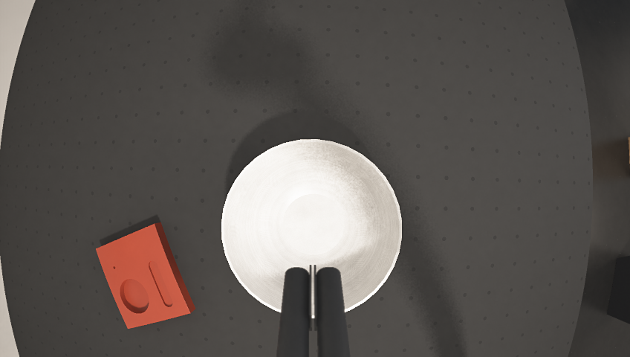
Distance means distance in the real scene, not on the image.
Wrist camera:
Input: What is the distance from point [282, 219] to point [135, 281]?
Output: About 25 centimeters.
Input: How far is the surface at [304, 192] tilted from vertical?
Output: About 76°.
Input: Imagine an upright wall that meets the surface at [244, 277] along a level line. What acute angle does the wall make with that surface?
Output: About 11°.
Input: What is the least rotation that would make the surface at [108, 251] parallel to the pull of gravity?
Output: About 90°.
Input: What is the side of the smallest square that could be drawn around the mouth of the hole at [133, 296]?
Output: About 5 centimeters.
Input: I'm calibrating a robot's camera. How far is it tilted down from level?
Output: About 87°.
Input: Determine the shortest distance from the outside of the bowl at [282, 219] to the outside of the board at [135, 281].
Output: About 12 centimeters.
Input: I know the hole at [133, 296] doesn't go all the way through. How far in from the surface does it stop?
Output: About 1 centimeter.
